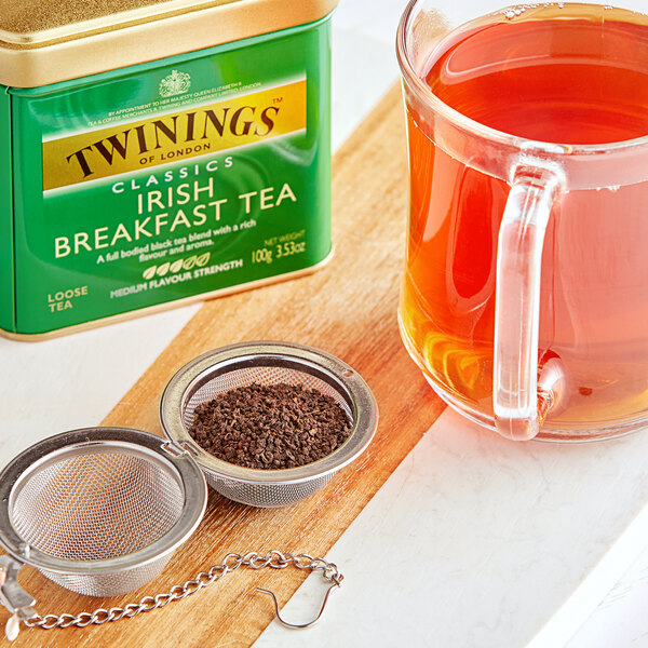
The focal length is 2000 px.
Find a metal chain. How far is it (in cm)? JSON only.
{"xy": [190, 588], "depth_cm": 46.8}
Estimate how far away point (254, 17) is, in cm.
49.1
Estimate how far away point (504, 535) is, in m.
0.482
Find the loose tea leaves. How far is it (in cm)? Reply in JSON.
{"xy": [271, 427], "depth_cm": 48.6}
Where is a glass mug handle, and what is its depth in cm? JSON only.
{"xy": [523, 302], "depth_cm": 44.7}
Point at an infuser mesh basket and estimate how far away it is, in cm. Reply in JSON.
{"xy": [269, 373], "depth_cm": 50.8}
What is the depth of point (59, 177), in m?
0.498
